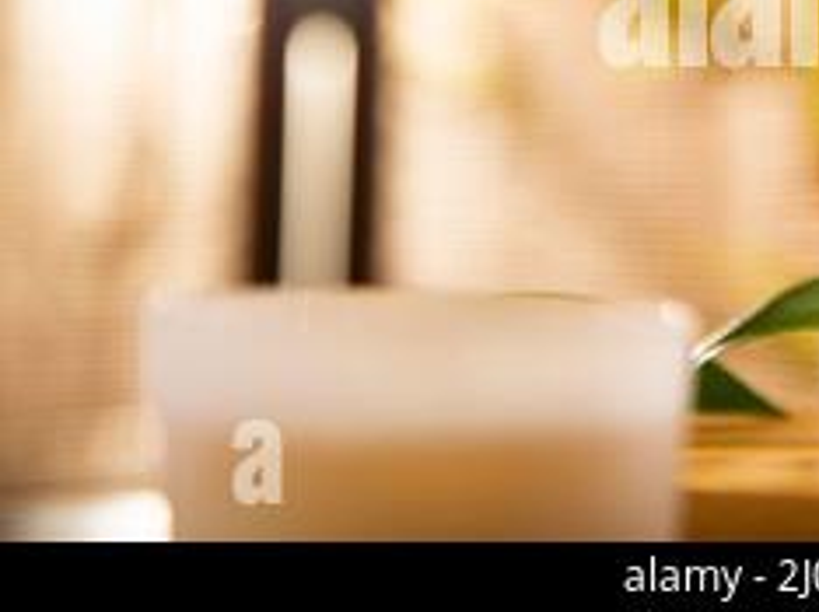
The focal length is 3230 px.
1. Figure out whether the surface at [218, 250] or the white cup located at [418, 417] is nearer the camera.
The white cup located at [418, 417].
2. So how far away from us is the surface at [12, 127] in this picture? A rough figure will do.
69 cm.
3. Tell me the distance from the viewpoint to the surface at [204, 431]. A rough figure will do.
37 cm.
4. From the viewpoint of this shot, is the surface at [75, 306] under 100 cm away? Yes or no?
Yes.
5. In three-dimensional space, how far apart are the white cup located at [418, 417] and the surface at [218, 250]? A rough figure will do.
40 cm.
